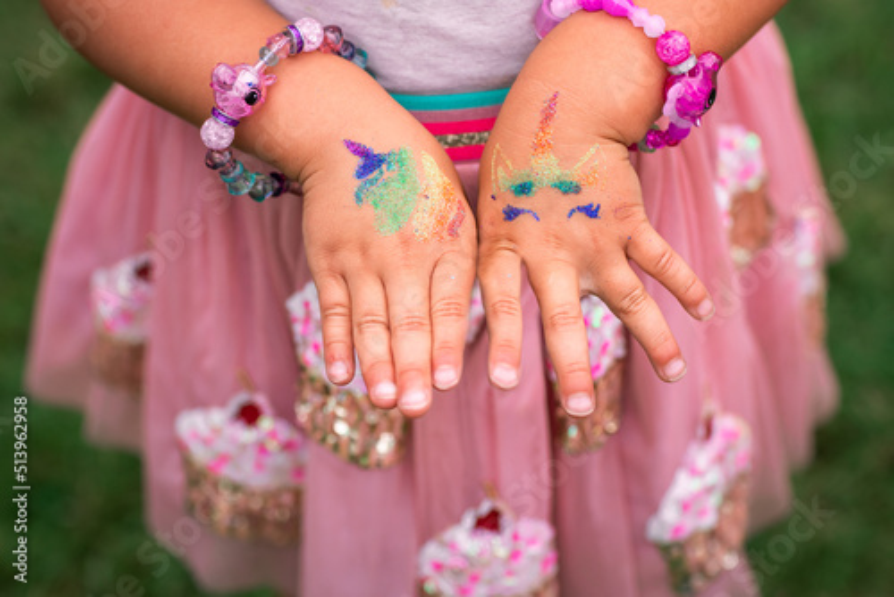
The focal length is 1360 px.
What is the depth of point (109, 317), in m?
0.49
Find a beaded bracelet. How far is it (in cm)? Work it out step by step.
Position in the image: (253, 95)
Edge pixels: (217, 172), (312, 18)
Apparent span = sqrt((312 - 217)^2 + (172 - 18)^2) = 181 px
Actual span: about 4.9 cm
Depth = focal length * actual span / apparent span = 1360 * 4.9 / 181 = 36.8 cm
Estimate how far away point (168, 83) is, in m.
0.38
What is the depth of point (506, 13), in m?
0.38
